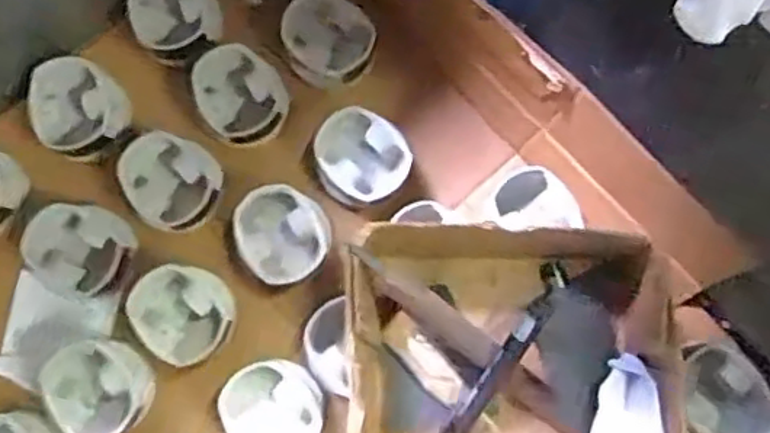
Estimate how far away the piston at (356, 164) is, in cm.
66.9
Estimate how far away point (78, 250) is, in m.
0.625
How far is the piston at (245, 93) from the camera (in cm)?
67.9
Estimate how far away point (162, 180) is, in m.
0.629
